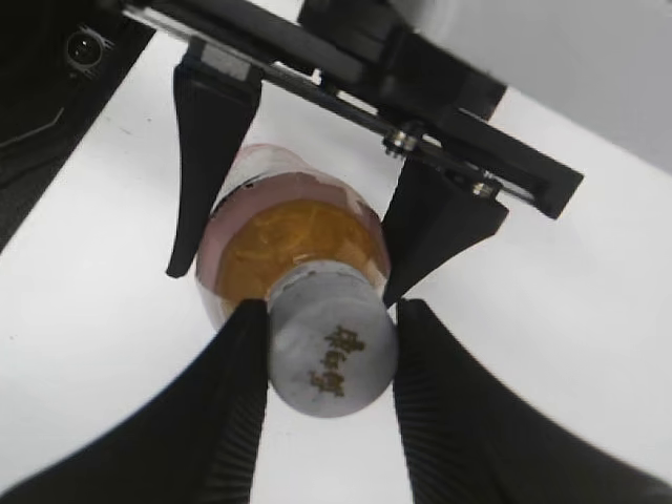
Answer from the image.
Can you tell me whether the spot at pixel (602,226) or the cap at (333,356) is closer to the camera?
the cap at (333,356)
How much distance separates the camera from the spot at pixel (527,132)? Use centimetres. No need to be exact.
35 cm
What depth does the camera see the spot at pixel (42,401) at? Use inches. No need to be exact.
12 in
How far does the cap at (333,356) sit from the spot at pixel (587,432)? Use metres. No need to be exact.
0.38 m
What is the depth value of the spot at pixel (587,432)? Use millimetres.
406 mm
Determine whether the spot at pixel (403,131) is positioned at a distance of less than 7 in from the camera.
yes
